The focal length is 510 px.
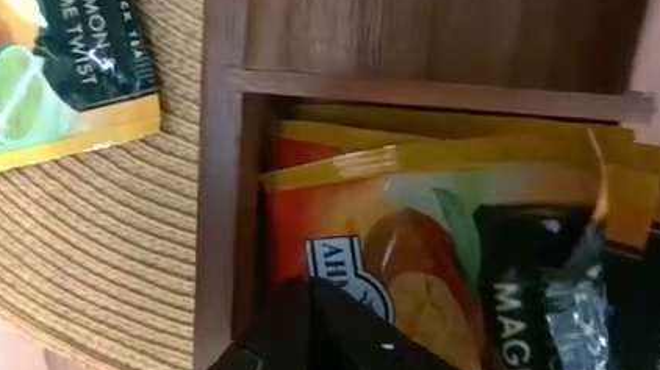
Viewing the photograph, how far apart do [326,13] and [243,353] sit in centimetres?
9.0

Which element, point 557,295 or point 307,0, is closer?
point 557,295

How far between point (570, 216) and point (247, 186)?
57mm

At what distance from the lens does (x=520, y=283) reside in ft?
0.296

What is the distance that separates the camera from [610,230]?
8.8 centimetres

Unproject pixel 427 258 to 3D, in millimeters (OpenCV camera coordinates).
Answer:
(18, 14, 96)

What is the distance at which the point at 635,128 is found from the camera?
3.56 inches

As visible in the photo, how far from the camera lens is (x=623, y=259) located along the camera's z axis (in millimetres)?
87

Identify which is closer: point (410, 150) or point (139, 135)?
point (410, 150)

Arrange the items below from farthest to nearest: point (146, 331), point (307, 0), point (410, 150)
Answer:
point (146, 331) → point (307, 0) → point (410, 150)

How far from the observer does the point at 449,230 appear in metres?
0.095

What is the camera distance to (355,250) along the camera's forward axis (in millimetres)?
101

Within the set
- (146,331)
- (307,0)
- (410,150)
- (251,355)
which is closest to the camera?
(251,355)

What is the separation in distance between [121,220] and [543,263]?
0.112 metres

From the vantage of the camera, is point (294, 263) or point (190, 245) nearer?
point (294, 263)

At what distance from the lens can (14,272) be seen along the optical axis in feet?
0.492

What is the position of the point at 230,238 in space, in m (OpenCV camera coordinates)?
(-0.019, 0.010, 0.097)

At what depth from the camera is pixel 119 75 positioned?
0.134 m

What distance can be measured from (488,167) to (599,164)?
0.017 m

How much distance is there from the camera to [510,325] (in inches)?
3.54

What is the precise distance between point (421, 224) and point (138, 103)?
0.276 feet

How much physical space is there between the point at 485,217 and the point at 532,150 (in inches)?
0.54

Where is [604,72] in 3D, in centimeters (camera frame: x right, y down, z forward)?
(6.3, -2.6, 12.8)
